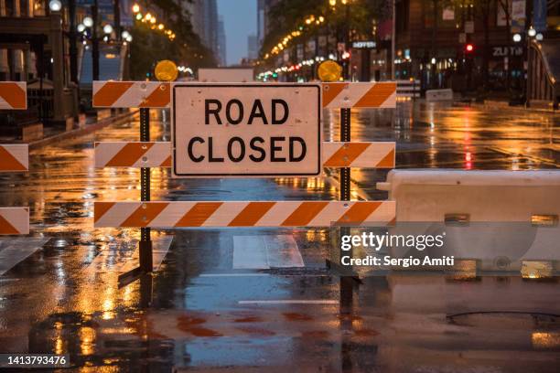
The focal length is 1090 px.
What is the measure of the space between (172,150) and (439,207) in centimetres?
258

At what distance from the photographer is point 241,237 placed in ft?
39.8

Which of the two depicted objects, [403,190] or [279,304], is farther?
[403,190]

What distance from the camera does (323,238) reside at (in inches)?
473

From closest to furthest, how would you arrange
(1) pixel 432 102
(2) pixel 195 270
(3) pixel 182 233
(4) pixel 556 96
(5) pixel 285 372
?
1. (5) pixel 285 372
2. (2) pixel 195 270
3. (3) pixel 182 233
4. (4) pixel 556 96
5. (1) pixel 432 102

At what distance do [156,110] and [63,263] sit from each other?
55.4 metres

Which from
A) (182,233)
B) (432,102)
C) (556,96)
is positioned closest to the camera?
(182,233)

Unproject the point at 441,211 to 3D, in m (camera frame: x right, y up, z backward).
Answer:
(1.50, -0.23, -10.15)

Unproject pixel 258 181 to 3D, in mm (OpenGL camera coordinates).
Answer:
(-367, 86, -18641)

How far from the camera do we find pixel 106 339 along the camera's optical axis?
7.32 m

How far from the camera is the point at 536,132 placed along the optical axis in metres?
33.2

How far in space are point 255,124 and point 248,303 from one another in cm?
162

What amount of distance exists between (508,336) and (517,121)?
35.8 metres

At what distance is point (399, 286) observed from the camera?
9.13 metres

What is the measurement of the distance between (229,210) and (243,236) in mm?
2889

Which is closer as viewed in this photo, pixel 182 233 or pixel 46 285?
pixel 46 285

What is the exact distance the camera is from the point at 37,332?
755 cm

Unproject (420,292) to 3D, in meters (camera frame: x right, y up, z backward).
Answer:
(1.14, -0.86, -8.87)

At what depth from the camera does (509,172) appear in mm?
10258

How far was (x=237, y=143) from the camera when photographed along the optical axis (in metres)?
9.23

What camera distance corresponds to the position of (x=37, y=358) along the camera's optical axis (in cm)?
680

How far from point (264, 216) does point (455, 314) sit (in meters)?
2.07

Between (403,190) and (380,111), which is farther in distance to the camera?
(380,111)
